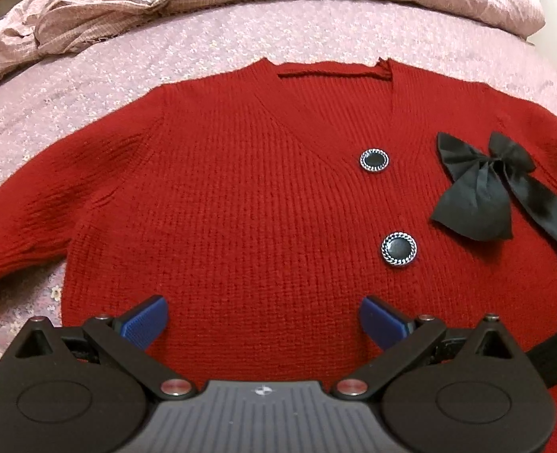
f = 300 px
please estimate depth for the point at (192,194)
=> About 7.7 in
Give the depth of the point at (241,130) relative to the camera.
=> About 9.1 in
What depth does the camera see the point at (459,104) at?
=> About 10.0 in
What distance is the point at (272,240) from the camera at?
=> About 6.9 in
